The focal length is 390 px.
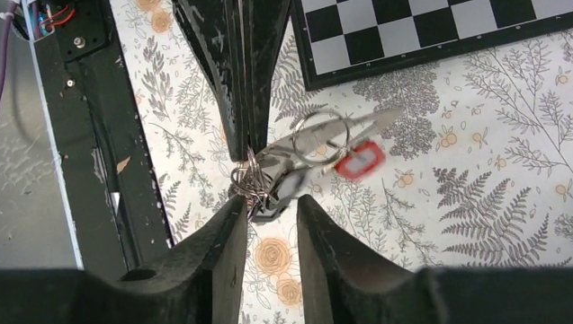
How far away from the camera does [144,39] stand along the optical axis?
481mm

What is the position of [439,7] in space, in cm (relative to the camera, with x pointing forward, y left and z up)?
(39.3, -15.4, 15.6)

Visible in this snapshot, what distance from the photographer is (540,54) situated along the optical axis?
1.277 feet

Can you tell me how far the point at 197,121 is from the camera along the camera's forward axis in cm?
45.7

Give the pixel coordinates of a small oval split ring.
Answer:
(319, 134)

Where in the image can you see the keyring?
[250,183]

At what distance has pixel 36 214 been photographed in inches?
19.26

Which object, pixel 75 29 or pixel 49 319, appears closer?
pixel 49 319

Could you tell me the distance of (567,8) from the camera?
0.370 m

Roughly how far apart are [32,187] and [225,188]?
266mm

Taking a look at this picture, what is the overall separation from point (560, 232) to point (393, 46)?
0.784 ft

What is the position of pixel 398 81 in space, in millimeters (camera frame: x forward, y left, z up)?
(415, -118, 86)

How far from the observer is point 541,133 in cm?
38.3

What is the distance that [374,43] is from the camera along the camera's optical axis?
0.403m

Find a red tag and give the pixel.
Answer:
(357, 160)

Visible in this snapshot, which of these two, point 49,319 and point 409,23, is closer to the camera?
point 49,319

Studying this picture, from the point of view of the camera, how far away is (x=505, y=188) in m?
0.386

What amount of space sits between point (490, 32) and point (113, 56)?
434mm

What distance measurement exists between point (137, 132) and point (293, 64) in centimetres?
20.8

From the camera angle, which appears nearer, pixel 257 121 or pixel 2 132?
pixel 257 121
